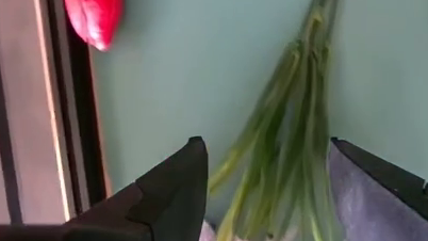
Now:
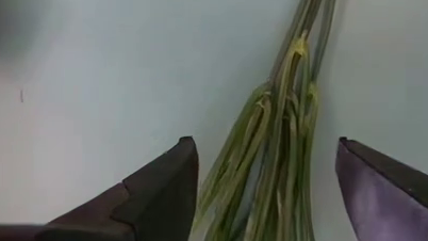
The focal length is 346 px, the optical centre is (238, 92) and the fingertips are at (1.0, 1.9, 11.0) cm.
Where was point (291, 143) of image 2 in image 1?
[313, 80]
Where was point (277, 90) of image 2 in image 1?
[303, 43]
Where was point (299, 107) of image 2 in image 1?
[318, 56]
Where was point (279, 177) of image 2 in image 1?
[305, 101]
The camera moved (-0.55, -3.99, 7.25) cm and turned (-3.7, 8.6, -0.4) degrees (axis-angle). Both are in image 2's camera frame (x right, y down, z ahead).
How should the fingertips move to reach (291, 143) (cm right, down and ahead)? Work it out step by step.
Same point in image 1: (313, 80)
Lens distortion: small
Without the rotation = (313, 80) rotated by (3.7, -8.6, 0.4) degrees = (260, 58)
Parallax in y = 58 - 143 = -85 px
Pixels from centre = 58 - 92 = -34 px
Depth = (focal length × move down - pixels from centre × move ahead) / parallax = (346 × (-3.99) - (-34) × 7.25) / (-85) = (-1380.54 - (-246.5)) / (-85) = -1134.04 / (-85) = 13.3 cm
Right of the camera = (x - centre x) × depth / focal length = (291 - 238) × 13.3 / 346 = 2.0 cm
Down from the camera = (y - centre y) × depth / focal length = (143 - 92) × 13.3 / 346 = 2.0 cm
From the fingertips = (right, down, depth) - fingertips = (2.0, 2.0, 13.3) - (1.0, 1.9, 11.0) = (1.0, 0.1, 2.3) cm
Would closing now pinch that exact spot? no
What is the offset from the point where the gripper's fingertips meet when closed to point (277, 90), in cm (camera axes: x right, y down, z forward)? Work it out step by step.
Same point in image 1: (303, 43)
Lens distortion: small
Without the rotation = (303, 43) rotated by (3.7, -8.6, 0.4) degrees = (251, 21)
Parallax in y = 21 - 90 = -69 px
Pixels from centre = 21 - 92 = -71 px
Depth = (focal length × move down - pixels from centre × move ahead) / parallax = (346 × (-3.99) - (-71) × 7.25) / (-69) = (-1380.54 - (-514.75)) / (-69) = -865.79 / (-69) = 12.5 cm
Right of the camera = (x - centre x) × depth / focal length = (277 - 238) × 12.5 / 346 = 1.4 cm
Down from the camera = (y - centre y) × depth / focal length = (90 - 92) × 12.5 / 346 = -0.1 cm
From the fingertips = (right, down, depth) - fingertips = (1.4, -0.1, 12.5) - (1.0, 1.9, 11.0) = (0.4, -2.0, 1.5) cm
Would closing now pinch that exact spot? no
